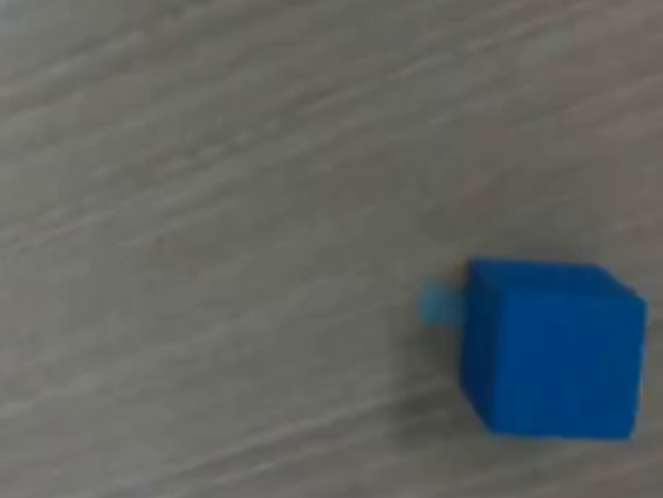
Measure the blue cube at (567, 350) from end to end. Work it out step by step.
Actual size ≈ 3.4 cm
Edges: (462, 343), (640, 356)
Size in the image = √((640 - 462)² + (356 - 343)²) = 178 px
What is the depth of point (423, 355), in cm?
22.5
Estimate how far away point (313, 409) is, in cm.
22.8
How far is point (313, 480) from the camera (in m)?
0.231
